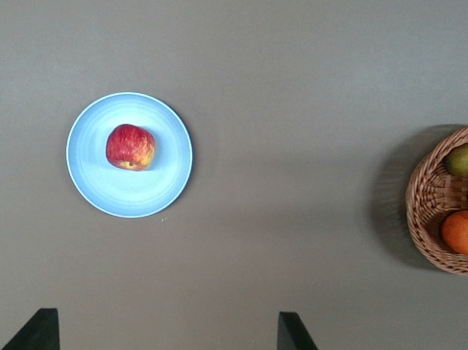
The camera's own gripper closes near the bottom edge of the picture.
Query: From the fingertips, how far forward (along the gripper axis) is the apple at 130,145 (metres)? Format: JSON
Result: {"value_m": 0.371}
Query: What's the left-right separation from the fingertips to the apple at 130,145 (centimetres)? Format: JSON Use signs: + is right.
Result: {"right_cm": -7.8}
